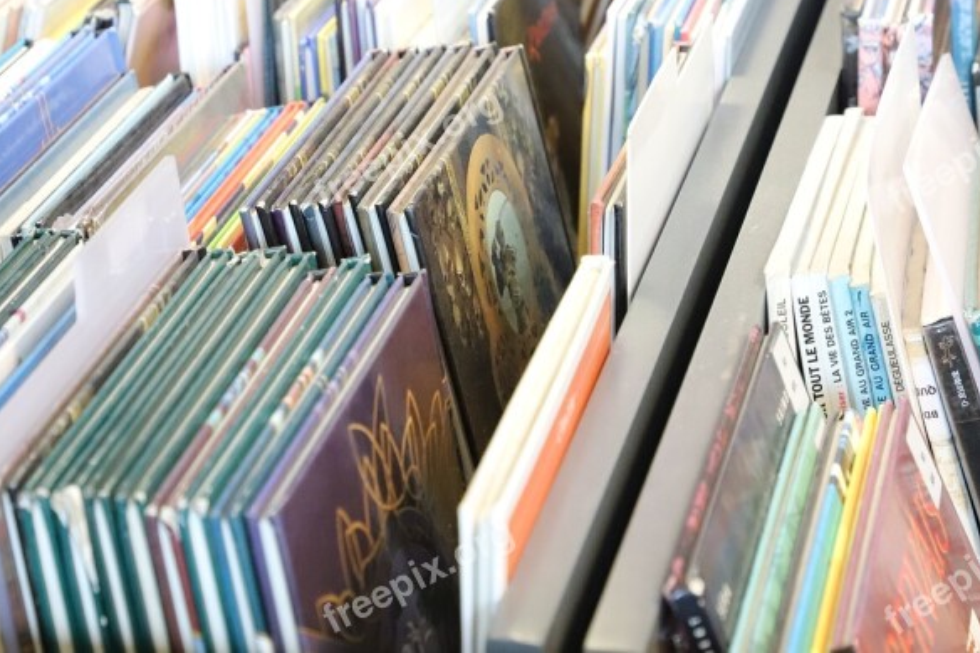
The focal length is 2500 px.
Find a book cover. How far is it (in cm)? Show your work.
Pixel: (490, 242)
Endpoints: (477, 454), (504, 51)
Size in the image = sqrt((504 - 477)^2 + (454 - 51)^2) = 404 px
Physical size ≈ 29.5 cm
Distance from the camera = focal length * physical size / size in the image = 2500 * 29.5 / 404 = 182.5 cm
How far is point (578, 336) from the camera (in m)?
1.63
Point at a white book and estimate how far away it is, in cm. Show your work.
Pixel: (816, 281)
Endpoints: (813, 398), (846, 113)
Size in the image = sqrt((846 - 813)^2 + (398 - 113)^2) = 287 px
Physical size ≈ 20.0 cm
Distance from the camera = focal length * physical size / size in the image = 2500 * 20.0 / 287 = 174.2 cm
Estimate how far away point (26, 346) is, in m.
1.60
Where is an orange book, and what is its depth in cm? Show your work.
Pixel: (559, 433)
Endpoints: (509, 571), (609, 296)
Size in the image = sqrt((609 - 509)^2 + (571 - 296)^2) = 293 px
Physical size ≈ 18.5 cm
Distance from the camera = focal length * physical size / size in the image = 2500 * 18.5 / 293 = 157.8 cm
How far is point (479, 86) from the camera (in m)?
1.89
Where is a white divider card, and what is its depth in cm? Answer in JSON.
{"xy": [76, 351], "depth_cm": 157.7}
